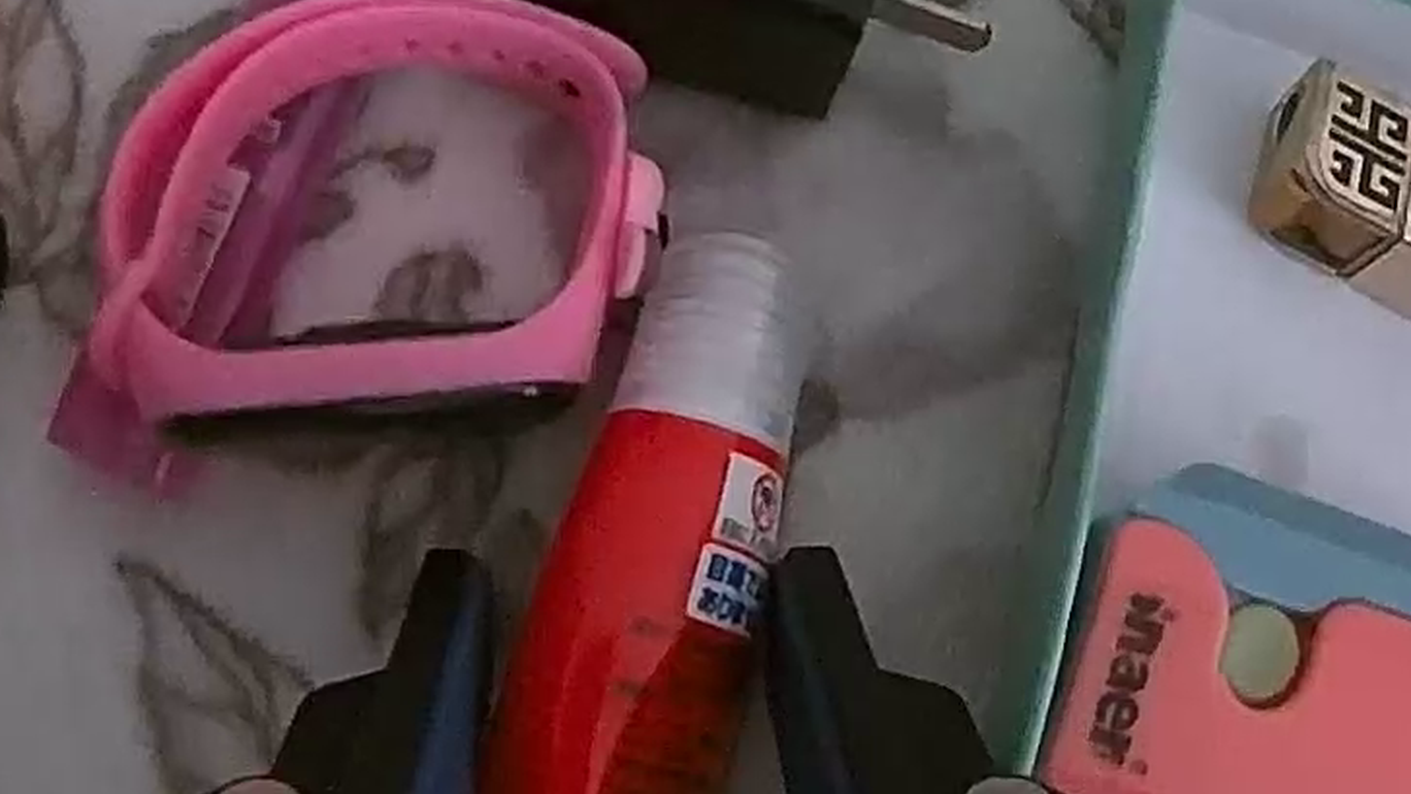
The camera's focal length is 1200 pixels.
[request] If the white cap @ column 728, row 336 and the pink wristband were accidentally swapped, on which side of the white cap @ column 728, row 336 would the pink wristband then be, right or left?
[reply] Right.
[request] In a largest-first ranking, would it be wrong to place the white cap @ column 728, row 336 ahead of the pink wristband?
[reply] Yes.
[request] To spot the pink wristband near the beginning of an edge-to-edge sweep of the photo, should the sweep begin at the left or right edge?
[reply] Left.
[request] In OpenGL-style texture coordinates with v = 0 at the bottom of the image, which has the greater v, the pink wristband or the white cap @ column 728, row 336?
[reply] The pink wristband.
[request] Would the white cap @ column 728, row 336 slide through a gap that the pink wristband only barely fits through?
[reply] Yes.
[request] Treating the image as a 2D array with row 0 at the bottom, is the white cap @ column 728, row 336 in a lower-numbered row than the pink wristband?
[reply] Yes.
